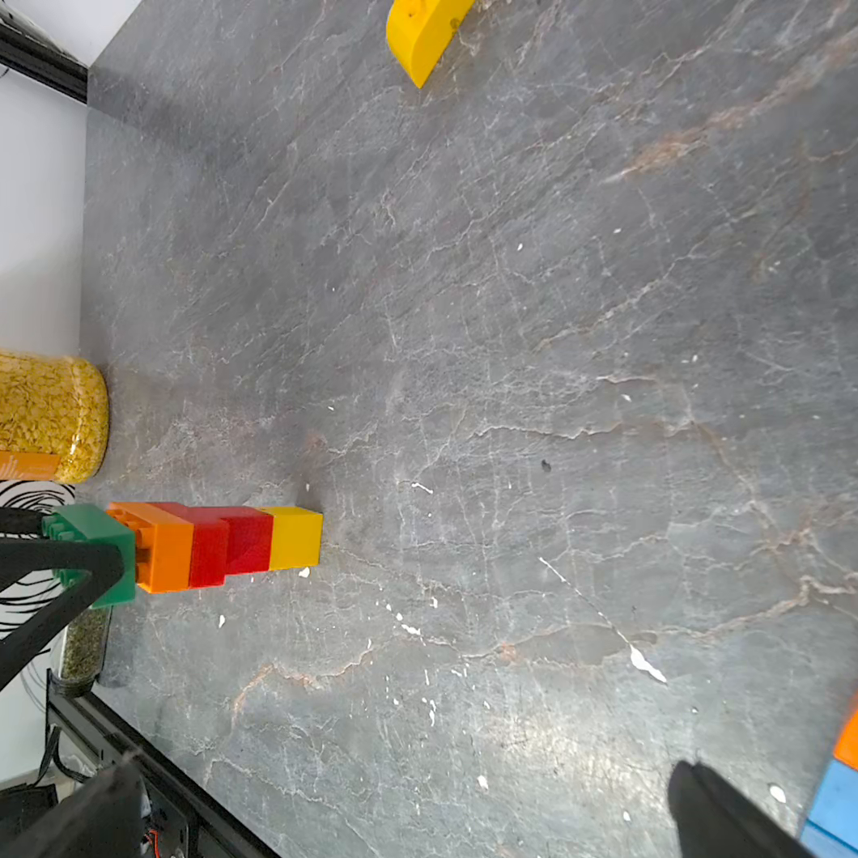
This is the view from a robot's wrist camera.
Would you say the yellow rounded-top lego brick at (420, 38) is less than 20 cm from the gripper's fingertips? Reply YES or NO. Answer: NO
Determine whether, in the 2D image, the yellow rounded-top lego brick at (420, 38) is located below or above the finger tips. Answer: above
